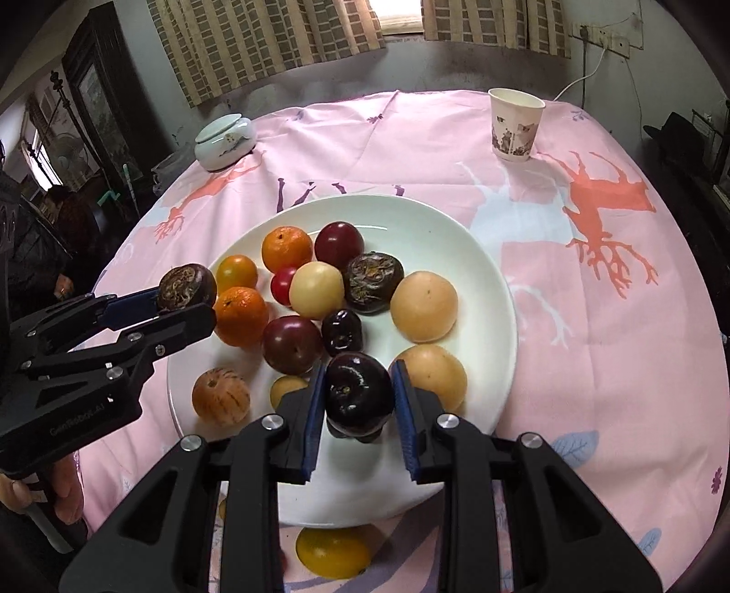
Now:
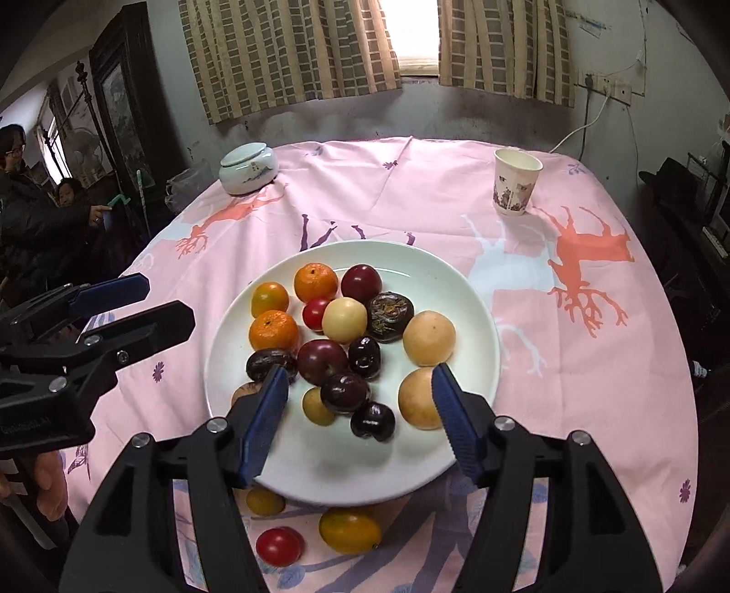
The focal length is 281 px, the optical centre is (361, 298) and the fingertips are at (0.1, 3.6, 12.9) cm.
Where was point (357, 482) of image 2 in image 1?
[339, 496]
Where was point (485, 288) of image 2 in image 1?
[491, 241]
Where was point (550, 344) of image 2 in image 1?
[575, 307]
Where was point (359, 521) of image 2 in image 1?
[341, 544]
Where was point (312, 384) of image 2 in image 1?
[280, 372]
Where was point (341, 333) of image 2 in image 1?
[311, 306]
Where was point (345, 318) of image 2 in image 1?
[315, 287]
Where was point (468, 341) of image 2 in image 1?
[474, 306]
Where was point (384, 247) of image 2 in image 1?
[367, 201]
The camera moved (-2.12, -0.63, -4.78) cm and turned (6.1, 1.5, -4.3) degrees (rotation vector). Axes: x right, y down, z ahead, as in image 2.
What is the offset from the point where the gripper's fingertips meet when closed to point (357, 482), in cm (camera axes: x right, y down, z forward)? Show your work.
Match in image 1: (339, 496)
Lens distortion: large, but it has little effect on this depth
Without the rotation = (339, 496) rotated by (-6.1, -1.5, 4.3) degrees = (312, 543)
Disparity in y = 543 − 482 = 61 px
Pixels from centre = 543 − 298 = 245 px
Depth = (focal length × move down − pixels from centre × move ahead) / disparity = (281 × (-0.63) − 245 × (-4.78)) / 61 = (-177.03 − (-1171.1)) / 61 = 994.07 / 61 = 16.3 cm
Right of the camera ≈ -0.3 cm
Down from the camera ≈ 12.7 cm
From the fingertips = (right, down, depth) − fingertips = (-0.3, 12.7, 16.3) − (0.1, 3.6, 12.9) = (-0.4, 9.1, 3.4) cm
If I closed now, would that point be between the fingertips? no
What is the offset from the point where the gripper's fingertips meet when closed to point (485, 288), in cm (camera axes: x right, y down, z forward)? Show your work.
Match in image 1: (491, 241)
Lens distortion: small
Without the rotation = (491, 241) rotated by (-6.1, -1.5, 4.3) degrees = (483, 281)
Disparity in y = 281 − 288 = -7 px, too small to triangulate
Depth ≈ 27.2 cm
Right of the camera ≈ 12.8 cm
Down from the camera ≈ -1.0 cm
From the fingertips = (right, down, depth) − fingertips = (12.8, -1.0, 27.2) − (0.1, 3.6, 12.9) = (12.7, -4.6, 14.3) cm
If I closed now, would that point be between the fingertips? no
